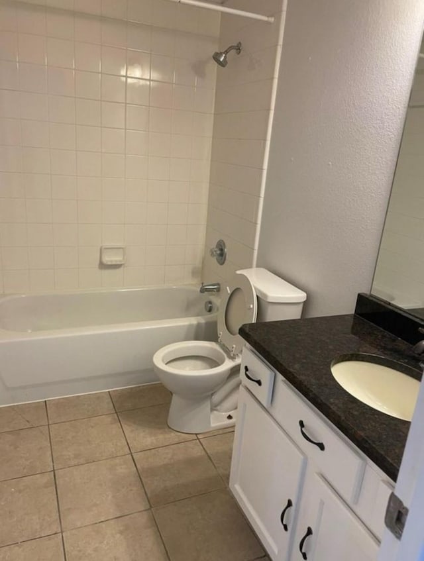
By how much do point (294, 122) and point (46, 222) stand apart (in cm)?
169

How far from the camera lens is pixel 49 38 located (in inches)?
100

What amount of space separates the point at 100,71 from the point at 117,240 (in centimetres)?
107

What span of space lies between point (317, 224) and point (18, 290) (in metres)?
2.02

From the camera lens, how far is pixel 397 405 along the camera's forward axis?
52.6 inches

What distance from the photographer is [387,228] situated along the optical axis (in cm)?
163

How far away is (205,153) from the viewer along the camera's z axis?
3084 millimetres

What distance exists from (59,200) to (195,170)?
0.94m

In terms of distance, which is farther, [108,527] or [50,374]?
[50,374]

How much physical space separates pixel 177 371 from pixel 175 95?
1843 millimetres

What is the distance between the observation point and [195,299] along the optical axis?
3.28 metres

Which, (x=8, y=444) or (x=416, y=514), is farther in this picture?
(x=8, y=444)

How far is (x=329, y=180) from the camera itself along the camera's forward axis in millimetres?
1903

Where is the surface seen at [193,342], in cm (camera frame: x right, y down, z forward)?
(-10, 34, 243)

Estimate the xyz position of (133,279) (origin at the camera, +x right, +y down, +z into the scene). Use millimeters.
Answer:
(-571, -5, 3186)

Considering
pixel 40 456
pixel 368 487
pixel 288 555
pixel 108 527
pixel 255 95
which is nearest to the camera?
pixel 368 487

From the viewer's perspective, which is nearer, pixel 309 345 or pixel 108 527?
pixel 309 345

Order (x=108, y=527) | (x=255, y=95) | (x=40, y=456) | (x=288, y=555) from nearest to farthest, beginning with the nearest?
1. (x=288, y=555)
2. (x=108, y=527)
3. (x=40, y=456)
4. (x=255, y=95)

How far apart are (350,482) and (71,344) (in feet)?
5.89

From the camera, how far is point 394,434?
1011mm

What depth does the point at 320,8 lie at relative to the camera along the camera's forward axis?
1.91 m

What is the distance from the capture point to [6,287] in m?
2.88

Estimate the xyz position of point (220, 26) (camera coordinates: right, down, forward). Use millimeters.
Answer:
(58, -1644, 2840)
